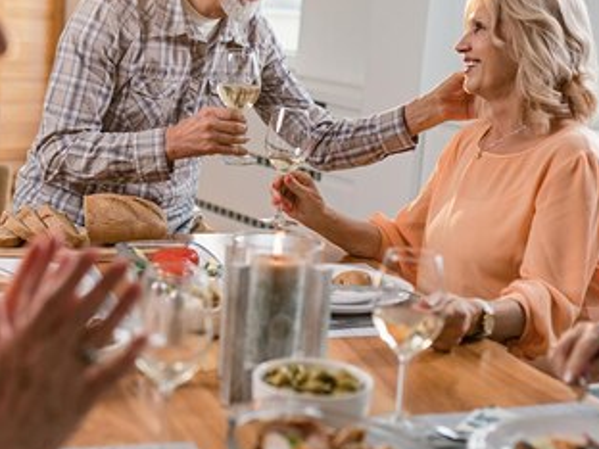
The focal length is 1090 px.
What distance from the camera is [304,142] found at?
2.92 m

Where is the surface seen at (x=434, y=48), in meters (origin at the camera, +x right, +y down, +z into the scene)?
(0.48, -0.63, 3.89)

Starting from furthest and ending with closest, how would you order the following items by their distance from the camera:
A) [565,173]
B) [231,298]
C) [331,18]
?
[331,18] → [565,173] → [231,298]

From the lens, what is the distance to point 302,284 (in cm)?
144

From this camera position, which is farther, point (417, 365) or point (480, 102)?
point (480, 102)

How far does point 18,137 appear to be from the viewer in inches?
256

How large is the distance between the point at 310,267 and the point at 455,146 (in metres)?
1.16

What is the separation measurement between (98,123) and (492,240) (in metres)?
0.99

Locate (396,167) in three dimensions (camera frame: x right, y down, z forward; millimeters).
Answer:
(358, -209, 4025)

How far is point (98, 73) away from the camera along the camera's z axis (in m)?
2.59

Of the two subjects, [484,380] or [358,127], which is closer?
[484,380]

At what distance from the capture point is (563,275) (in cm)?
206

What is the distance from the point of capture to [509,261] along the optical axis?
2.21 metres

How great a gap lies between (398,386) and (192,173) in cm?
147

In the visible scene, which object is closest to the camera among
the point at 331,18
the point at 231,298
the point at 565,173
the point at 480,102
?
the point at 231,298

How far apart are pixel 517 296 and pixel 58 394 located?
117cm

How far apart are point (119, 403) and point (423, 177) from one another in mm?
2684

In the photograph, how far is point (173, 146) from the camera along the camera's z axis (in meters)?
2.39

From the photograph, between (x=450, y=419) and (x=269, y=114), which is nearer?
(x=450, y=419)

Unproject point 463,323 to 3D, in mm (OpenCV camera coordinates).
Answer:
(261, 157, 1737)

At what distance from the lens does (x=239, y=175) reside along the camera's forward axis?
500cm

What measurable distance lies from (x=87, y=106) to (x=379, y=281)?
39.0 inches

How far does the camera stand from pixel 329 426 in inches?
46.7
